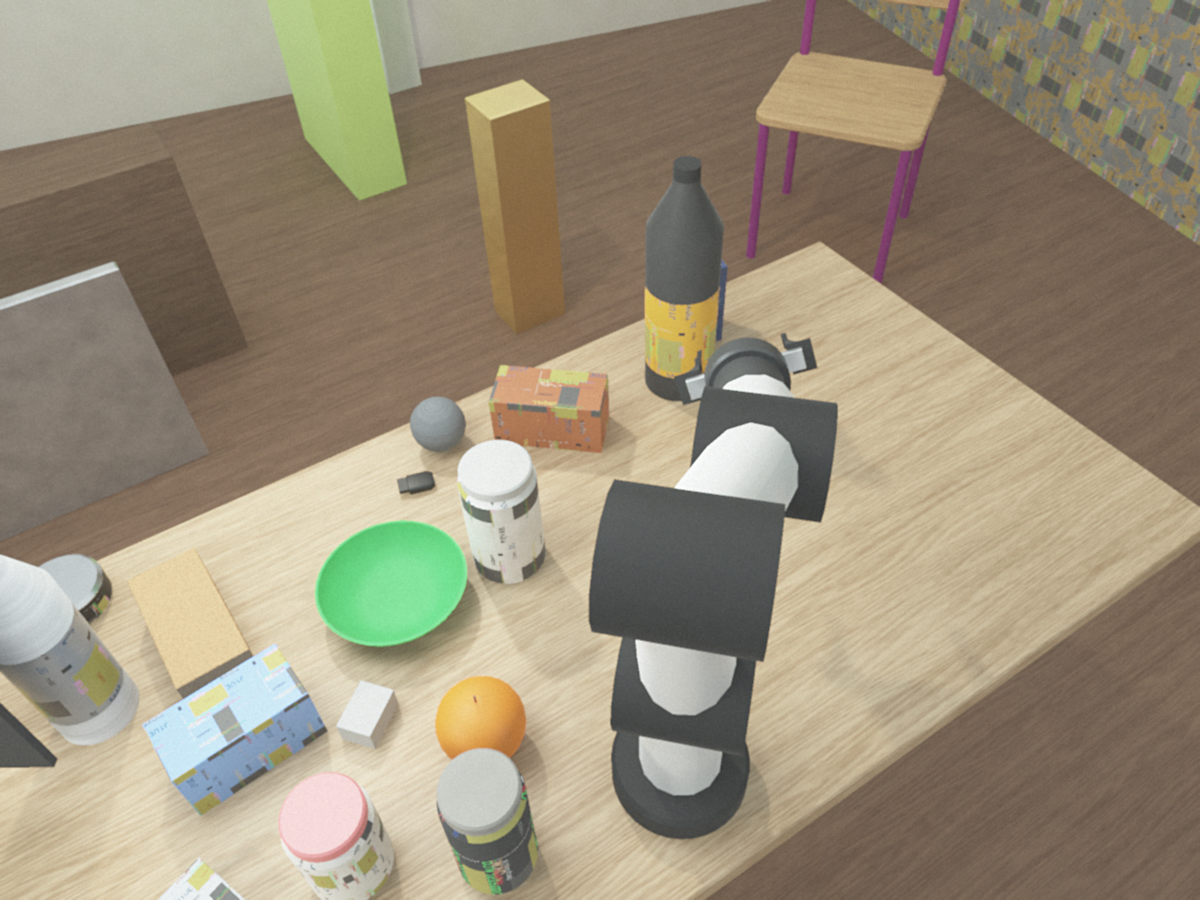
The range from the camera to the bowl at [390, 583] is 101.5 cm.
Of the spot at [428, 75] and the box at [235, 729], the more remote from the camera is the spot at [428, 75].
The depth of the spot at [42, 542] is 216.9 cm.
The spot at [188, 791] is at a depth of 81.9 cm.
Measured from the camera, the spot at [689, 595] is 52.2 cm away.
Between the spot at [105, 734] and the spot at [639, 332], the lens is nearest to the spot at [105, 734].
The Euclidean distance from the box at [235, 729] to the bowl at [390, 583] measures 23.4 cm.
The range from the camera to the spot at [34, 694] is 82.9 cm.
